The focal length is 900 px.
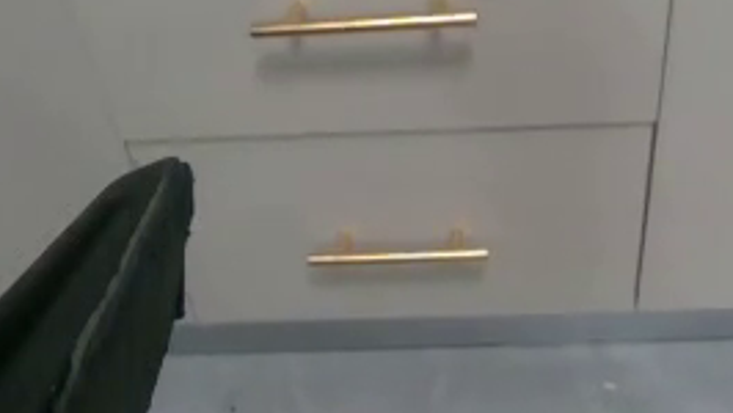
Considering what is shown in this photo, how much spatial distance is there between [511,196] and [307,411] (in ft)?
0.930

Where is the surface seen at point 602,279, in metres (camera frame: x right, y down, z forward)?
(0.204, 0.064, 0.768)

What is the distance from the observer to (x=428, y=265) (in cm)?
78.0

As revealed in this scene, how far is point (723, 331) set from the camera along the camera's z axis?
82.5 centimetres

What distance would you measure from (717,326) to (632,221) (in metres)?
0.190

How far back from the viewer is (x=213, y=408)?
84.9cm

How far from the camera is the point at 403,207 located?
727 mm

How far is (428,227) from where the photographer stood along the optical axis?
2.429 ft

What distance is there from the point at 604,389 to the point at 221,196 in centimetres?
37.4

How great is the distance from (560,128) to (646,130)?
0.063 meters

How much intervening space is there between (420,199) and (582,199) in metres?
0.128

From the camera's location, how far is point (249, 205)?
74.0 centimetres

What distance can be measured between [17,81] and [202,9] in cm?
15.5

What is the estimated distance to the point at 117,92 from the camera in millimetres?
672

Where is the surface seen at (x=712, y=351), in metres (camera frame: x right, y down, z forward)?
(0.318, 0.134, 0.803)

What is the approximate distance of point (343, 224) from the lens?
0.746m

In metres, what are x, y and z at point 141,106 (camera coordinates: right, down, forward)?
(-0.160, -0.072, 0.678)

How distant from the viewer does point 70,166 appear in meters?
0.729
